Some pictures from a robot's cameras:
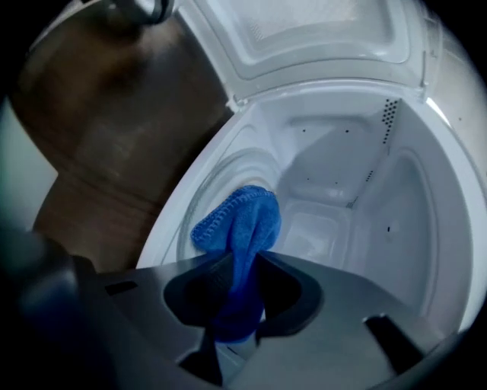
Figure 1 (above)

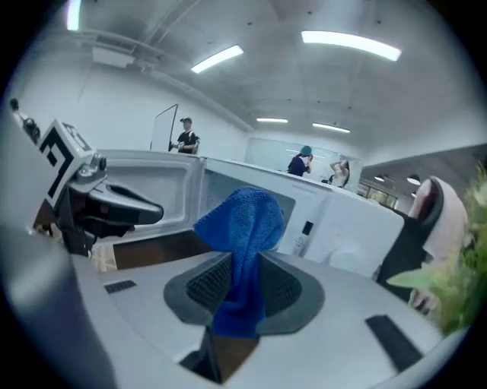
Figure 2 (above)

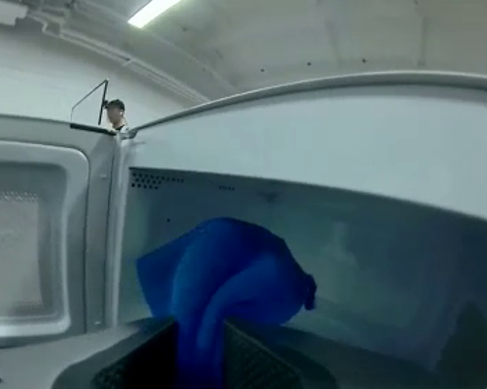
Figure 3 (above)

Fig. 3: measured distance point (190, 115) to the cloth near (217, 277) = 92 mm.
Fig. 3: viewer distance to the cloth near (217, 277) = 102 mm.
